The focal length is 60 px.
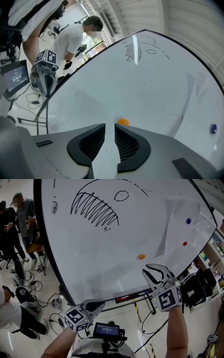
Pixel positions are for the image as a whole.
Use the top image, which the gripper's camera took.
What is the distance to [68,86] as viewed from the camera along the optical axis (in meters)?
0.32

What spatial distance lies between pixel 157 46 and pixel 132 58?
0.14 m

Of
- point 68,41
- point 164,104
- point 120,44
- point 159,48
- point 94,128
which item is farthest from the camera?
point 68,41

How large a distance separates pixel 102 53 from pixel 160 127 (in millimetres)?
397

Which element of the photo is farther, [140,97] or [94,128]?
[140,97]

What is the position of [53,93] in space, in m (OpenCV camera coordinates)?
(-0.469, 0.026, 0.382)

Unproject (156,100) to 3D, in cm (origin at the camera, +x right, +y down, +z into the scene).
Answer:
(12.3, 2.9, 14.6)

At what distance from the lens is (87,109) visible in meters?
0.21

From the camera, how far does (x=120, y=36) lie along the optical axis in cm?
247.7

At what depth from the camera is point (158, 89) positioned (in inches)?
6.05

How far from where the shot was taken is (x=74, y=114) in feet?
0.75

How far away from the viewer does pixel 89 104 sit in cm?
21.7

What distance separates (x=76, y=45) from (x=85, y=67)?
1.813 ft

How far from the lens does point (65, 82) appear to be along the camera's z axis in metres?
0.35

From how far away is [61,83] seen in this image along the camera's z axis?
36.0 centimetres

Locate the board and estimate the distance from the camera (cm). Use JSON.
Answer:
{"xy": [143, 86], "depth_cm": 17.3}

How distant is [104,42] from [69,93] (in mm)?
5024

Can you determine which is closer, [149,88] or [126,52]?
[149,88]

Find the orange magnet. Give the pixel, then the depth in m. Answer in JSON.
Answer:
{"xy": [122, 121], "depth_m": 0.153}
